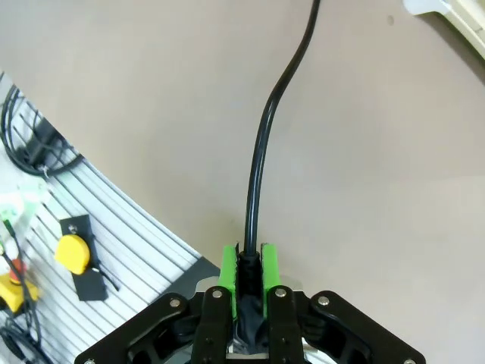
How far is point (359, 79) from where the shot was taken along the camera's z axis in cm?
26.2

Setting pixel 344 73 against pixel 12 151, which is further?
pixel 12 151

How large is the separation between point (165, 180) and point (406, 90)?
0.28 metres

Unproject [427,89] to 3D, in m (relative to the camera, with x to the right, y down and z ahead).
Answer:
(0.221, -0.117, 0.262)

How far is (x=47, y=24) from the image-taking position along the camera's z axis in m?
0.26

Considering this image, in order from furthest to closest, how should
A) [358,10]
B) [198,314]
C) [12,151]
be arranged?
[12,151] > [358,10] > [198,314]

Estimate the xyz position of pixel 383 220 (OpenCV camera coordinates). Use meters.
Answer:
(0.150, 0.035, 0.265)

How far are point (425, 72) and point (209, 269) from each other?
401 millimetres

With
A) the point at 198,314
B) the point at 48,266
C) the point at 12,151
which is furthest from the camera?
the point at 48,266

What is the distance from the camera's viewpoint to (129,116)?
0.26 meters

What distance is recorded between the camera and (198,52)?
0.26 meters

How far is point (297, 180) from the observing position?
264 mm

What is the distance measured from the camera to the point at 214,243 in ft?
0.87

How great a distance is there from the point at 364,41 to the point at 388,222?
0.674 ft

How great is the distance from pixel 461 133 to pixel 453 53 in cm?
11.4

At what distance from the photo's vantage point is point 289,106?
0.26m

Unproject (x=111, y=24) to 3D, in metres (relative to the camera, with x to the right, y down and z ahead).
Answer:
(-0.159, -0.197, 0.262)

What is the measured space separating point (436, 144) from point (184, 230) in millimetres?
299

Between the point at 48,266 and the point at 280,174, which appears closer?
the point at 280,174

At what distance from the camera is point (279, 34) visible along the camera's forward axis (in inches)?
10.30

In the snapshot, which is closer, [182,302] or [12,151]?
[182,302]

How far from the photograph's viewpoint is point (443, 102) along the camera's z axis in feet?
0.86

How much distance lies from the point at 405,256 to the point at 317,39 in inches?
10.23
